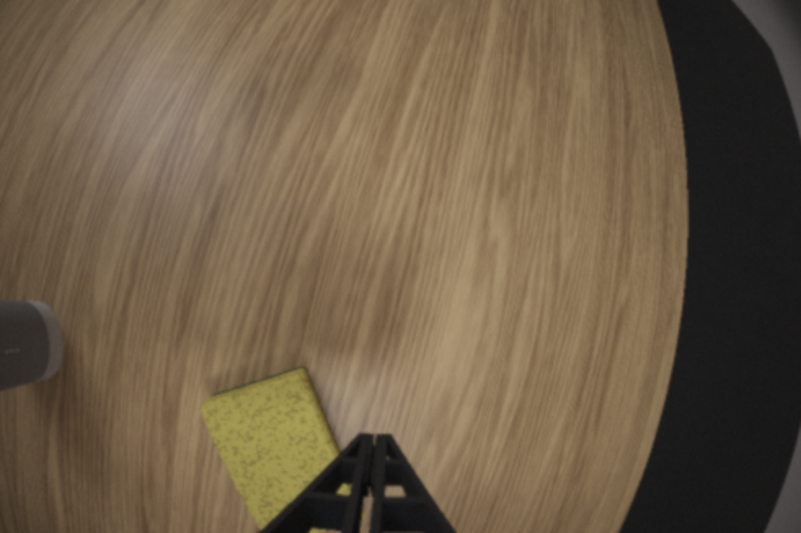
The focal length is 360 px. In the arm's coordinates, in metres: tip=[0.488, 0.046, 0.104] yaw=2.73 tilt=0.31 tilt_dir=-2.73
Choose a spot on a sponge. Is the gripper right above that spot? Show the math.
Sponge: pixel (271, 440)
Spot straight below the gripper: (358, 399)
Offset right in the image ≈ -0.048 m
Offset up in the image ≈ -0.017 m
Image right, in the arm's axes = (cos(yaw), sin(yaw)) = (cos(2.73), sin(2.73)) = (-0.916, 0.400)
Image up, in the arm's axes = (-sin(yaw), cos(yaw)) = (-0.400, -0.916)
Move = offset right × image right + offset up × image up = -0.048 × (-0.916, 0.400) + (-0.017) × (-0.400, -0.916) = (0.051, -0.004) m
Goal = tip + move = (0.488, 0.046) + (0.051, -0.004) = (0.539, 0.042) m
Distance to move = √(0.051² + (-0.004)²) = 0.051 m
Lined up (within 0.02 m)? 0.051 ≥ 0.02, so no
